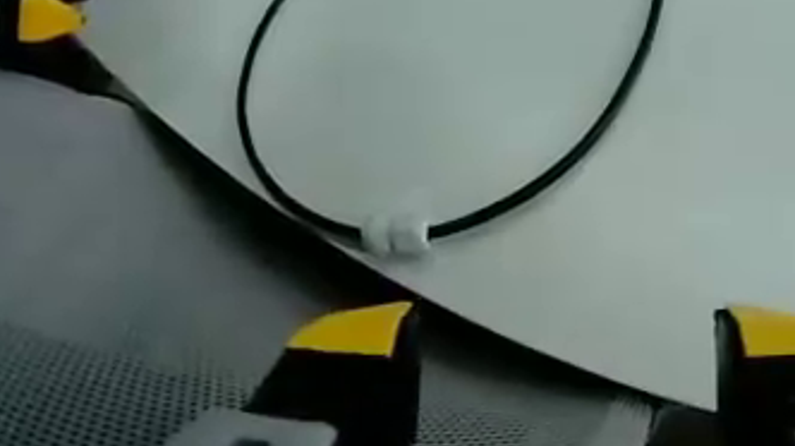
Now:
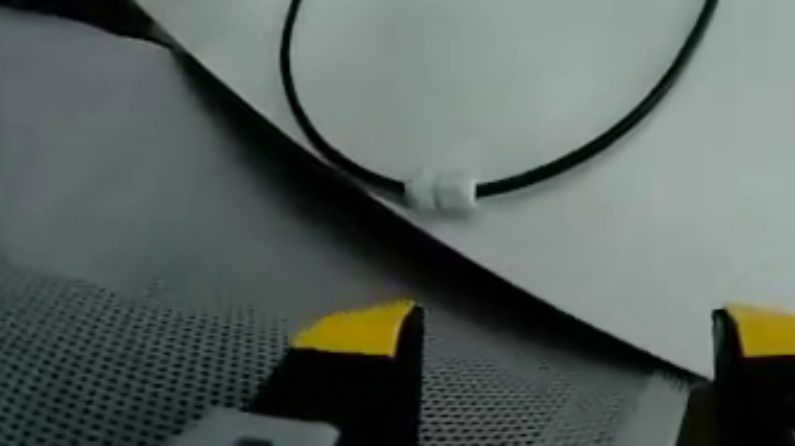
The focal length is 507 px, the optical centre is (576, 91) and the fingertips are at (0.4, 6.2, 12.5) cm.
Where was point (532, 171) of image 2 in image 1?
[481, 210]
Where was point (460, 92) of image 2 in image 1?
[410, 138]
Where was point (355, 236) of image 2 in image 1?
[316, 283]
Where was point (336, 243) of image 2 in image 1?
[298, 291]
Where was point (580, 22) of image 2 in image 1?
[523, 64]
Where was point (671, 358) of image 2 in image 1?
[635, 383]
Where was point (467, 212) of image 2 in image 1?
[420, 254]
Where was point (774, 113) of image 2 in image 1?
[717, 138]
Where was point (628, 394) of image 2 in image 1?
[589, 423]
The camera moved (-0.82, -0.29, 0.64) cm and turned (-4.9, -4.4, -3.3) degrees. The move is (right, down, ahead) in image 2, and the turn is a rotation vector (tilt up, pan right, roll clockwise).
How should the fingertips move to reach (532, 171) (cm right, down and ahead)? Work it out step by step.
In image 1: (481, 210)
Lens distortion: too large to triangulate
Depth ≈ 22.7 cm
Right of the camera = (x − centre x) × depth / focal length = (532 − 576) × 22.7 / 507 = -2.0 cm
Down from the camera = (y − centre y) × depth / focal length = (171 − 91) × 22.7 / 507 = 3.6 cm
From the fingertips = (right, down, depth) − fingertips = (-2.0, 3.6, 22.7) − (0.4, 6.2, 12.5) = (-2.4, -2.6, 10.2) cm
If I closed now, would that point be between the fingertips? no
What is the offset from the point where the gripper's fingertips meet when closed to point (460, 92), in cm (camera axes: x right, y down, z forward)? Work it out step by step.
In image 1: (410, 138)
Lens distortion: small
With the camera's turn undone = (410, 138) rotated by (4.9, 4.4, 3.3) degrees = (452, 86)
Disparity in x = 452 − 460 = -8 px, too small to triangulate
Depth ≈ 25.7 cm
Right of the camera = (x − centre x) × depth / focal length = (460 − 576) × 25.7 / 507 = -5.9 cm
Down from the camera = (y − centre y) × depth / focal length = (92 − 91) × 25.7 / 507 = 0.1 cm
From the fingertips = (right, down, depth) − fingertips = (-5.9, 0.1, 25.7) − (0.4, 6.2, 12.5) = (-6.3, -6.1, 13.2) cm
If I closed now, would that point be between the fingertips? no
